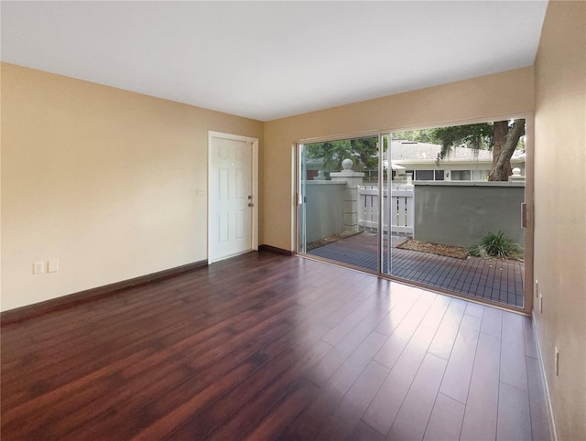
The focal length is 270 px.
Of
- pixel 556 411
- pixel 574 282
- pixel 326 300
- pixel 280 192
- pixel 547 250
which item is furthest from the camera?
pixel 280 192

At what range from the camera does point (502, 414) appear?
1512 mm

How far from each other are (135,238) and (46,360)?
5.61 feet

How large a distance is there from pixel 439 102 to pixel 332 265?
2600 millimetres

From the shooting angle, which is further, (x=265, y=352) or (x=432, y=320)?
(x=432, y=320)

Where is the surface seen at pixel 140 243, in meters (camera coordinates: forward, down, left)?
(3.55, 0.31, 2.00)

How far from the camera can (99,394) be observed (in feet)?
5.43

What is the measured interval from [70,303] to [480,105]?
4917 millimetres

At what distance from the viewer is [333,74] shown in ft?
9.47

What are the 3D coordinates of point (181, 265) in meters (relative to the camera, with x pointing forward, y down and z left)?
(4.03, 0.67, 1.66)

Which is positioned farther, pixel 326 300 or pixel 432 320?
pixel 326 300

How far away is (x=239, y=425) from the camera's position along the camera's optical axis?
1.44m

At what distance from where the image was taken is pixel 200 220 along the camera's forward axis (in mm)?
4227

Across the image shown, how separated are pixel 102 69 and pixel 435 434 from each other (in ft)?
13.0

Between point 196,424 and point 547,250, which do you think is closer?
point 196,424

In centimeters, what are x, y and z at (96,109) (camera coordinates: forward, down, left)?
(309, -127, 224)

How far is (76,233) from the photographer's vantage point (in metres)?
3.01

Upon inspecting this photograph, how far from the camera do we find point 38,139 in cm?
272

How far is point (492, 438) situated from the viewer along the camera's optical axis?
4.48 feet

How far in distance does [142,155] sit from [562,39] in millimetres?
3944

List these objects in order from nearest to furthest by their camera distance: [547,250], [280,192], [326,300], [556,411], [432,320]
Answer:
[556,411], [547,250], [432,320], [326,300], [280,192]

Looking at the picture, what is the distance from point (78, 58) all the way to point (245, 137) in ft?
8.49

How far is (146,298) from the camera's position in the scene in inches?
121
